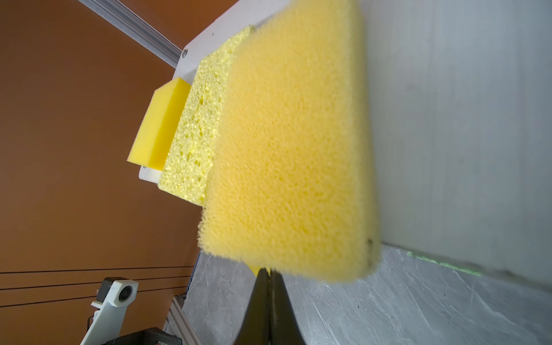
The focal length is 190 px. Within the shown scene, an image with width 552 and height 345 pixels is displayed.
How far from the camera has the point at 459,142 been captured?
59 millimetres

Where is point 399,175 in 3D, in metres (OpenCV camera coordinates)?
(0.045, 0.003, 0.067)

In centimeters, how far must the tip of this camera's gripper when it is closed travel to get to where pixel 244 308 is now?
51.1

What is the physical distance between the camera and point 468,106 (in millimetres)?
60

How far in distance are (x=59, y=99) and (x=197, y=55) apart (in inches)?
17.67

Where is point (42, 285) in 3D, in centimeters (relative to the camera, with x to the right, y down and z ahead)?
(-56.3, 27.5, 48.0)

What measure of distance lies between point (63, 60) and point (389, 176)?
0.686m

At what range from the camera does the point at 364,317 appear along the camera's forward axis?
1.115 ft

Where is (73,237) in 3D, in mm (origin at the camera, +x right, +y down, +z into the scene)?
(-513, 171, 505)

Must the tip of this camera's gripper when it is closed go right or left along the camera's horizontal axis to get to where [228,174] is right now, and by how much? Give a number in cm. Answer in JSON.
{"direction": "left", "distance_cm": 1.8}

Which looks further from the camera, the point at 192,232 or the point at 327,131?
the point at 192,232

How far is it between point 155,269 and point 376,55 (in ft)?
2.681

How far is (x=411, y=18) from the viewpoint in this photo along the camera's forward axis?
0.081 metres

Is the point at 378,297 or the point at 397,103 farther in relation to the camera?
the point at 378,297

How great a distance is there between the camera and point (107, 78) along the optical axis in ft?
1.660

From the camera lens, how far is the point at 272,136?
3.12 inches

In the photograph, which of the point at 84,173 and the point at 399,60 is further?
the point at 84,173

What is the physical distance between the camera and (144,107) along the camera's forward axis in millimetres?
572

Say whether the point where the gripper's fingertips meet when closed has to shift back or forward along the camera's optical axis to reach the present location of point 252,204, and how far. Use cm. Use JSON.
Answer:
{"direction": "back", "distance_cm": 1.7}

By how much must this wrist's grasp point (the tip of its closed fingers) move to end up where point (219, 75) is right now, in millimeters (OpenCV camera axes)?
(-37, -116, 53)

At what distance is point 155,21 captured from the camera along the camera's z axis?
0.505 meters

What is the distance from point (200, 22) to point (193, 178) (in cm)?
46.9

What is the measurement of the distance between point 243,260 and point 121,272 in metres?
0.734

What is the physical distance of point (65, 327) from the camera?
0.523 m

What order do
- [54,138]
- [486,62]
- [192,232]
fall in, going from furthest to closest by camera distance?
[192,232], [54,138], [486,62]

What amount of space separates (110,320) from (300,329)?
339 mm

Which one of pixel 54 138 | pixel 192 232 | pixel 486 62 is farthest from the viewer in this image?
pixel 192 232
